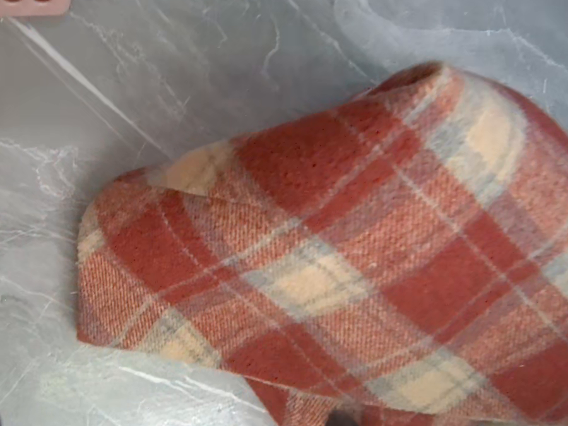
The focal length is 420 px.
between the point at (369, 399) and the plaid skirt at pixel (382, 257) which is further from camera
the point at (369, 399)
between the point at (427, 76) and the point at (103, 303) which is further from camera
the point at (103, 303)
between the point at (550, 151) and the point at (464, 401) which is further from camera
the point at (464, 401)
